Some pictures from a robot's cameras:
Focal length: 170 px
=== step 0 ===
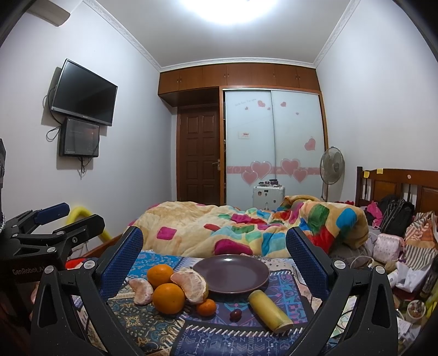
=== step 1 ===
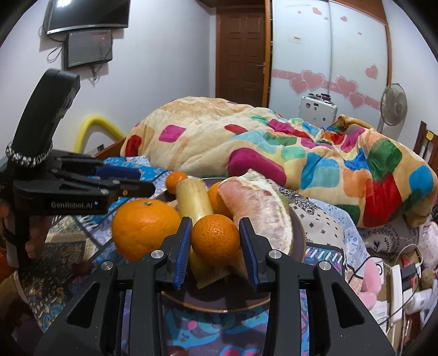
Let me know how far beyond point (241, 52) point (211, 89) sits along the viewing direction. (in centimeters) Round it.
52
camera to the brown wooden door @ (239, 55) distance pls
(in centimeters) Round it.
202
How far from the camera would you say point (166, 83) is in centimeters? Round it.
162
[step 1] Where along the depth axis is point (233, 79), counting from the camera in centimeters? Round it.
228
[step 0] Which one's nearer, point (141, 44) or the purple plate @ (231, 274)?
purple plate @ (231, 274)
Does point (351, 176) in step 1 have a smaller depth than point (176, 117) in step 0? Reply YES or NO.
YES
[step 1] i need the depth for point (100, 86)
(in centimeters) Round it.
94
